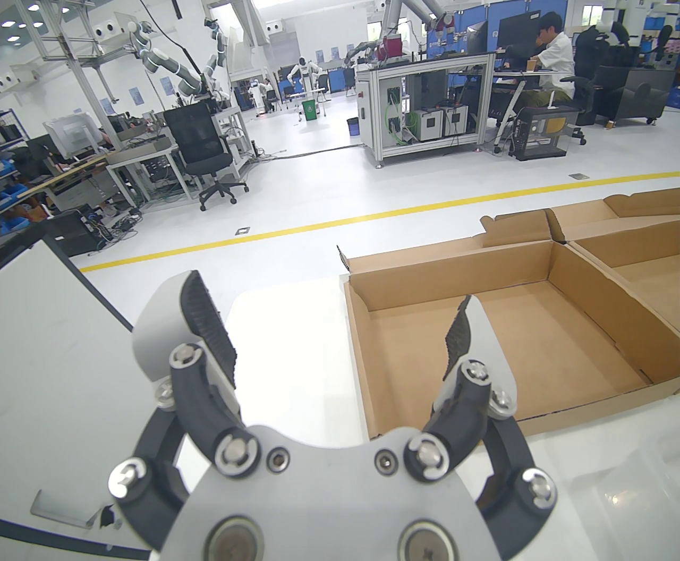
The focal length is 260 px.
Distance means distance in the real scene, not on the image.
the point at (373,61) to the point at (467,87) dist: 1.19m
straight-line distance the point at (584,253) to the point at (394,139): 3.11m
the point at (373,61) camera depth: 2.87m
range delta the point at (109,81) minus the point at (467,87): 0.59m
proximity winner the point at (584,253) vs the point at (117,365): the point at (584,253)
real distance the point at (117,365) to the point at (109,81): 5.37m
estimated depth of the point at (394,139): 2.93m
